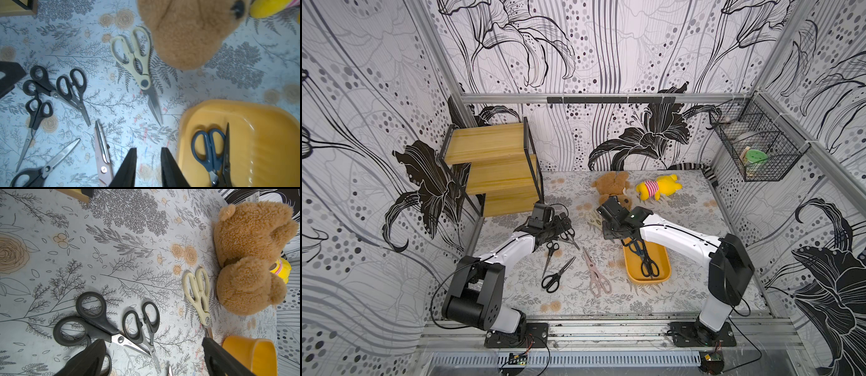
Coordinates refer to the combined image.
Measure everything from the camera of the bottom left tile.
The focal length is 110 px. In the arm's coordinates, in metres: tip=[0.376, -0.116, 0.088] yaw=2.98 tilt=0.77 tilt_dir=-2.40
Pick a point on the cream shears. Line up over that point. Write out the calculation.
Cream shears: pixel (198, 292)
Going straight down, the gripper lands at: (127, 324)
Gap right in the picture: about 0.158 m
Gap up in the picture: about 0.046 m
Picture right, in the arm's axes = (cos(yaw), sin(yaw)) = (cos(2.98), sin(2.98)) = (-0.987, 0.161)
Picture up, in the arm's axes = (-sin(yaw), cos(yaw)) = (-0.161, -0.987)
Move = gap right * picture right + gap up * picture up = 0.158 * (-0.987, 0.161) + 0.046 * (-0.161, -0.987) = (-0.163, -0.020) m
Target = tip + move = (0.376, -0.116) + (-0.163, -0.020) = (0.213, -0.136) m
Distance to move = sqrt((-0.163)^2 + (-0.020)^2) = 0.164 m
Lined up already (within 0.02 m)? 0.164 >= 0.02, so no
